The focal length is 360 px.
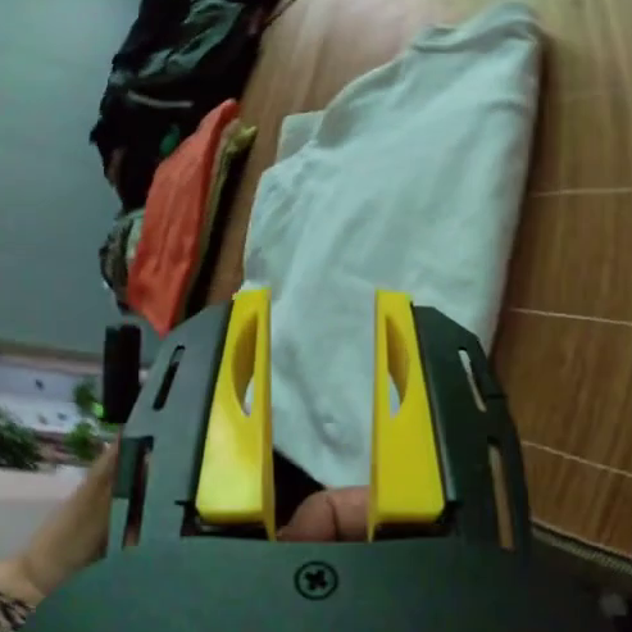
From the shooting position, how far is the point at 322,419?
0.272m

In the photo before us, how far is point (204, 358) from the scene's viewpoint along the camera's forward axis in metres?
0.090

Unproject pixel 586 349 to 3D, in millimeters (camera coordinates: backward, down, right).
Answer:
(-138, 16, 126)

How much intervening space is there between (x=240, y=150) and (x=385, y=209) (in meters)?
0.430

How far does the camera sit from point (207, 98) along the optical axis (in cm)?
70.8

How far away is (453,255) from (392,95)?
0.169m

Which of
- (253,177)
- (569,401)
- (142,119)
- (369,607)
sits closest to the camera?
(369,607)

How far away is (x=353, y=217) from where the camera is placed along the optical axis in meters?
0.271

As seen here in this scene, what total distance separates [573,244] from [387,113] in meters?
0.191

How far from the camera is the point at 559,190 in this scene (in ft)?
0.521

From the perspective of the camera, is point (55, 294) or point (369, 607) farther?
point (55, 294)

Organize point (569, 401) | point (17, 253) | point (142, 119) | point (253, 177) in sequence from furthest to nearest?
point (17, 253)
point (142, 119)
point (253, 177)
point (569, 401)

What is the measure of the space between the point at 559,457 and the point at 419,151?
203 mm

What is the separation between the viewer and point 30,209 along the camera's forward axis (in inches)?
60.43

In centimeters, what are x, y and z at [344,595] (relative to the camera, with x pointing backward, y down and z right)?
(-4.3, 4.1, 0.4)

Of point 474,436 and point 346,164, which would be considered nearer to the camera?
point 474,436

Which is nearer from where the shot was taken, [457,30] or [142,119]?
[457,30]

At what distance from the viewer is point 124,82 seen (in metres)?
0.826

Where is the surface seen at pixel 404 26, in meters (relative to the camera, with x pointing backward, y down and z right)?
(-0.302, -0.311, 0.093)

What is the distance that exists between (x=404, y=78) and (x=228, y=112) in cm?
40.4

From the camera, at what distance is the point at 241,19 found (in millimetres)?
671

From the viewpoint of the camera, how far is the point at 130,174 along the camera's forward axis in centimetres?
98.4

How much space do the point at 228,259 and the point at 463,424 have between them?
507 millimetres
